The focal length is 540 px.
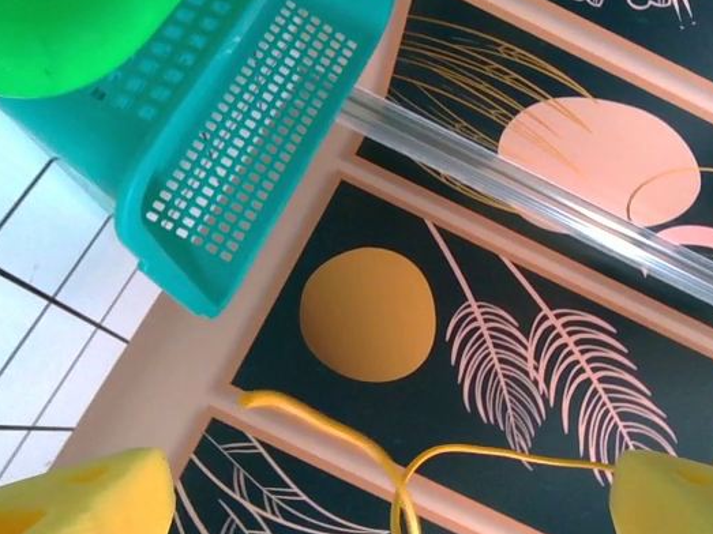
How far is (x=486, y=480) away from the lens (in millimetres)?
646

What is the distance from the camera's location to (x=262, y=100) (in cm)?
49.7

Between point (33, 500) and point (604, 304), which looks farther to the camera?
point (604, 304)

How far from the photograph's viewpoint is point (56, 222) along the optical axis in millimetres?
370

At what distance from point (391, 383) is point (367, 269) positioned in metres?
0.15

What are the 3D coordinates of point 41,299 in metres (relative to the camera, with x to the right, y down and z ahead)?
(-0.225, 0.023, 0.394)

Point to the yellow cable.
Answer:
(405, 499)

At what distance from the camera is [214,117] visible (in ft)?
1.58

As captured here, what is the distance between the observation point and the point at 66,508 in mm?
71

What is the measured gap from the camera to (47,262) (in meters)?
0.38

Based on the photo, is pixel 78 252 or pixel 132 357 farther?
pixel 132 357

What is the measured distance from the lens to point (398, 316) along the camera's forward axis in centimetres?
70.0

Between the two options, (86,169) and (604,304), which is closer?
(86,169)

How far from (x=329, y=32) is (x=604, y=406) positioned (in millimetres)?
564

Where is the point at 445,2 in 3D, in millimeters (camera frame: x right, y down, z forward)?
(92, -276, 559)

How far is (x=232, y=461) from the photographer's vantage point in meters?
0.62

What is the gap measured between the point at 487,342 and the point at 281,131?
38.5 centimetres

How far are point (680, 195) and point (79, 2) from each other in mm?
675
